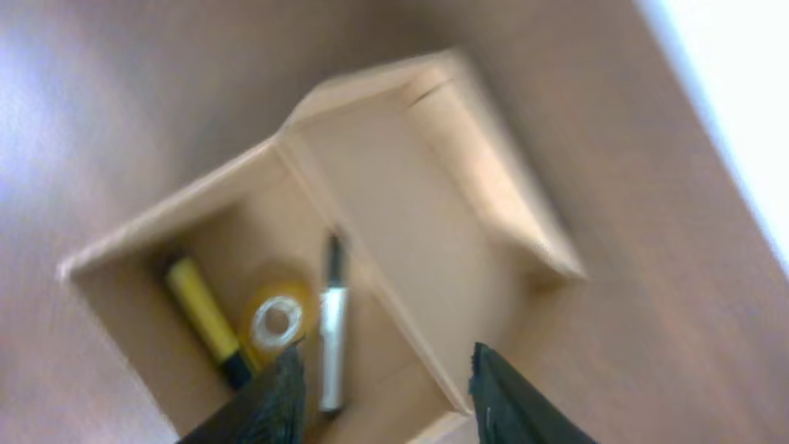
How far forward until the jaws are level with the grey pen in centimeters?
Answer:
about 18.9 cm
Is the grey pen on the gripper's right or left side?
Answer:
left
